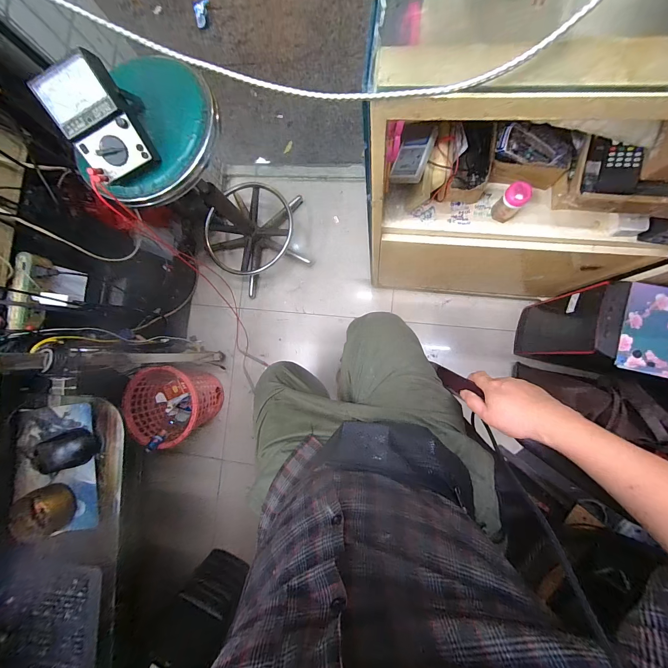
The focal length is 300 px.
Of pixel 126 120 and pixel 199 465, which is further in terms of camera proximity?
pixel 199 465

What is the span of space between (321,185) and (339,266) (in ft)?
1.219

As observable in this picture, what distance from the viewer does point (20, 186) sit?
2.026 ft

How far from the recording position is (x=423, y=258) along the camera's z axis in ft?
3.600

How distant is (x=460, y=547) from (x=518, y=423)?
17.9 cm

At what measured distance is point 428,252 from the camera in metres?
1.094

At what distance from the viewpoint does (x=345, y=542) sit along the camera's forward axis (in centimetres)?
33.3

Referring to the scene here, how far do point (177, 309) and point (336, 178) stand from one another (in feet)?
2.763

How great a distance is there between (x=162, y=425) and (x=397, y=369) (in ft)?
3.114

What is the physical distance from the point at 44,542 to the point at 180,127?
2.644 ft

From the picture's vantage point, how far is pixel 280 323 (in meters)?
1.229

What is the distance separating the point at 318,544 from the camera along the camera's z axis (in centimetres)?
34.1

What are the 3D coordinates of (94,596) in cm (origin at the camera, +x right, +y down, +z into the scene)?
(-42.5, 46.7, 53.4)

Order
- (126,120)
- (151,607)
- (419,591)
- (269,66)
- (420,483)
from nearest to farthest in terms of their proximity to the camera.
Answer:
(419,591)
(420,483)
(126,120)
(151,607)
(269,66)

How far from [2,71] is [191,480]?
1276mm

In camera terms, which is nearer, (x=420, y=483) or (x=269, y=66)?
(x=420, y=483)

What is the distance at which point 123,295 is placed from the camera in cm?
92.9

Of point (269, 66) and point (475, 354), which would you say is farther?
point (269, 66)

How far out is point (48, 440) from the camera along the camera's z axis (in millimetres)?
557

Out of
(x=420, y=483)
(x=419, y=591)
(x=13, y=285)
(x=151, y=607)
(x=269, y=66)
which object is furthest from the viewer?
(x=269, y=66)

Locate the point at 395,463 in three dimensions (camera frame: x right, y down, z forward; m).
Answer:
(0.088, 0.186, 0.434)

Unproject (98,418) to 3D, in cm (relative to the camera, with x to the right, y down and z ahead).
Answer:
(-42.7, 15.2, 54.6)

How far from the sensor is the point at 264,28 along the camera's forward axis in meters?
1.536
